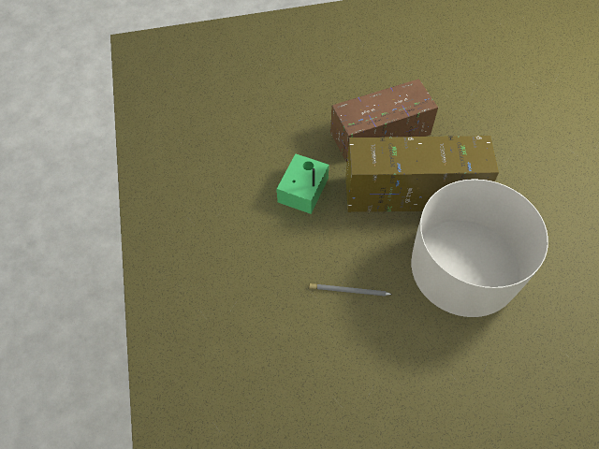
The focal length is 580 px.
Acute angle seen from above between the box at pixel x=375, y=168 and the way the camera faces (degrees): 89 deg
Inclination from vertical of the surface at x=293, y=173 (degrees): 90 deg
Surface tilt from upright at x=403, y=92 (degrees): 90 deg
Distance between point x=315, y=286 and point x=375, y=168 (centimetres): 19 cm
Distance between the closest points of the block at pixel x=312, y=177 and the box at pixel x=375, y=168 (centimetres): 3 cm
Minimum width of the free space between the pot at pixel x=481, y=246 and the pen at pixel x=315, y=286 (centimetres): 4 cm
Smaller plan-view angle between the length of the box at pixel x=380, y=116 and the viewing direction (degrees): 70 deg
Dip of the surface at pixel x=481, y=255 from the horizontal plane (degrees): 0 deg
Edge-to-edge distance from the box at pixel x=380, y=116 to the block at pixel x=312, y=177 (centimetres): 5 cm
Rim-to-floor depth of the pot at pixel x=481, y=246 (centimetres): 11 cm
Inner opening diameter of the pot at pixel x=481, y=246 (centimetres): 17 cm
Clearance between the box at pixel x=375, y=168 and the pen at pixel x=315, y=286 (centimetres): 13 cm
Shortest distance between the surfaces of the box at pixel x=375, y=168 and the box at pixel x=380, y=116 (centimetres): 3 cm
